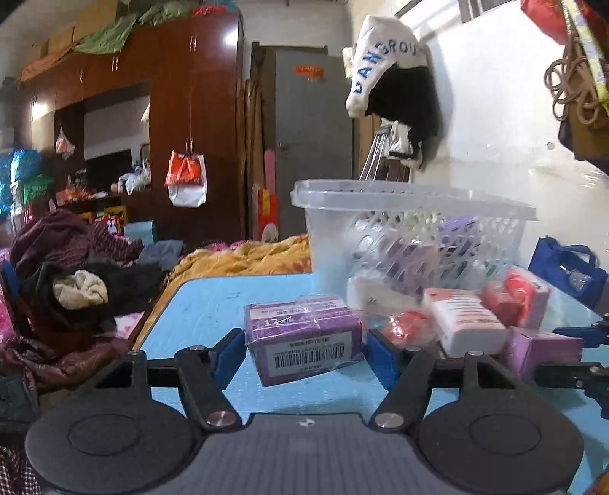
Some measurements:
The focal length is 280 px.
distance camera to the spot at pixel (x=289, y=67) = 85.8 inches
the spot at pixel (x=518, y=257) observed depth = 30.7 inches
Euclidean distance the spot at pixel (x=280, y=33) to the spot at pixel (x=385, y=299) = 124.2 inches
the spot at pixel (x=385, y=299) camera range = 9.8 inches
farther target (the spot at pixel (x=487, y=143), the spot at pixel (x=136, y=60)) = the spot at pixel (x=136, y=60)
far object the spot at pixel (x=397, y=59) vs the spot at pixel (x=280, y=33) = the spot at pixel (x=280, y=33)
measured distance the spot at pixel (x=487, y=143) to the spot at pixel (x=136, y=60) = 106.7 inches
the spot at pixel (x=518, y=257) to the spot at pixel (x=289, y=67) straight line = 98.2 inches
